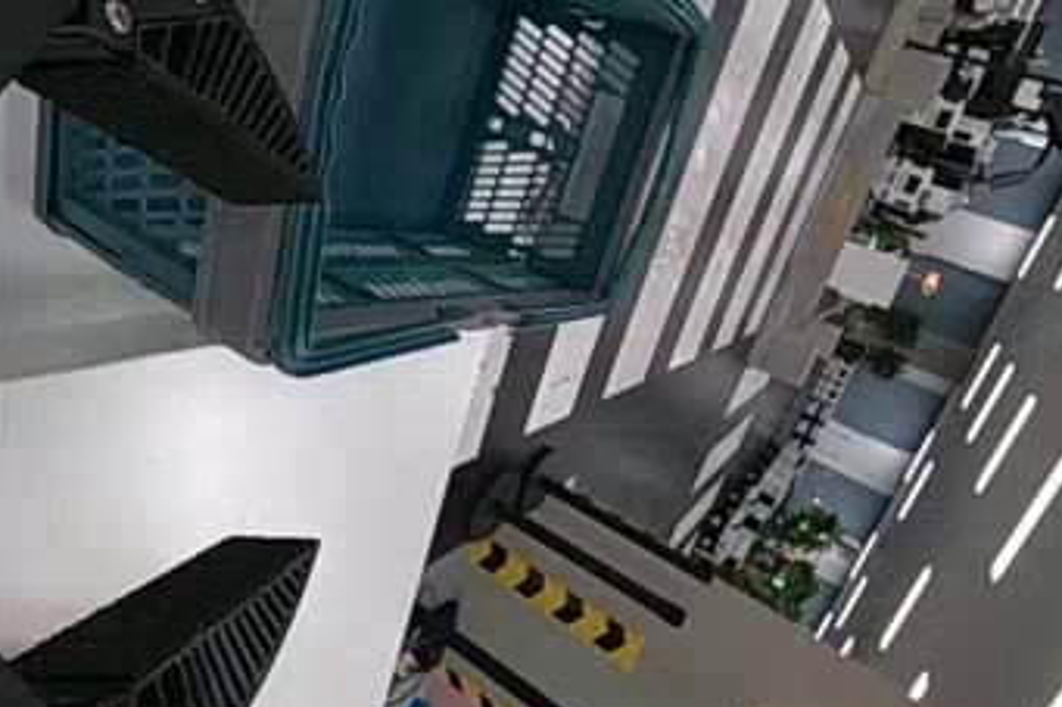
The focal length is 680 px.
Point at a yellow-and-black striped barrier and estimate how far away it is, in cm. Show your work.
Location: (531, 583)
Endpoints: (472, 545), (638, 656)
Size in pixels = √((638 - 472)² + (656 - 545)²) = 200 px
Actual size ≈ 79.4 cm
Distance = focal length · actual size / size in pixels = 680 · 79.4 / 200 = 270.0 cm
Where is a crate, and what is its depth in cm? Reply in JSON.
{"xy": [487, 107], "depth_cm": 49.9}
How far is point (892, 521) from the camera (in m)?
12.033
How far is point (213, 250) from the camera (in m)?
0.237
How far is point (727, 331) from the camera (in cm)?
520.6
